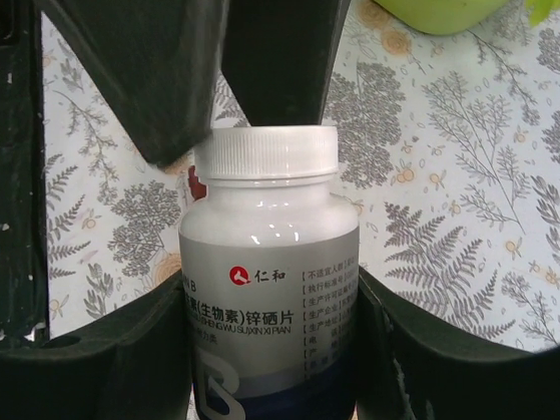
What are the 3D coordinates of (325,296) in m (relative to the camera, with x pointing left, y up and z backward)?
(-0.011, -0.021, -0.095)

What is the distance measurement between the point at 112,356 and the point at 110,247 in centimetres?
29.3

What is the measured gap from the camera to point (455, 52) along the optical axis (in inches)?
15.60

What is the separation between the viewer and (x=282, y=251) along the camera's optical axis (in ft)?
0.29

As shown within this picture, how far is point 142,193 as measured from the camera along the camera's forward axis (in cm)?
34.8

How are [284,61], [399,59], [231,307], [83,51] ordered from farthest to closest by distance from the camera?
[399,59]
[284,61]
[231,307]
[83,51]

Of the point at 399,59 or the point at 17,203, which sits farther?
the point at 399,59

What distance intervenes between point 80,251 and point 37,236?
0.04 metres

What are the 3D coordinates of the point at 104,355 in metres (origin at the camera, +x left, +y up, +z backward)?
(0.029, -0.024, -0.064)

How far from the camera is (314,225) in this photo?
93 millimetres

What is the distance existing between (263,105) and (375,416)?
0.11 metres

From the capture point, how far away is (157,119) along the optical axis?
7.1 centimetres

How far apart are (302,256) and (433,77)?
0.36 meters

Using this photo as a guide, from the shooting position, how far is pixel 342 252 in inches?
3.82

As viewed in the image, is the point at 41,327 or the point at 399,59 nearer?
the point at 41,327

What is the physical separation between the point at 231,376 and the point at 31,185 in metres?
0.34

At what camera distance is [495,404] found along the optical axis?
50 millimetres

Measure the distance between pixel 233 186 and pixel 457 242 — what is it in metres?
0.30

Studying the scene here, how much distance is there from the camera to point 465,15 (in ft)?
1.15

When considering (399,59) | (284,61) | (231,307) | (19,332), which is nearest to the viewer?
(231,307)

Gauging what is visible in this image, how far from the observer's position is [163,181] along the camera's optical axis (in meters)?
0.35

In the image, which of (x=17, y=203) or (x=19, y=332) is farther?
(x=17, y=203)

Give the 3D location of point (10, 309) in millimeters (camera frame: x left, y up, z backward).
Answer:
(224, -83, -321)
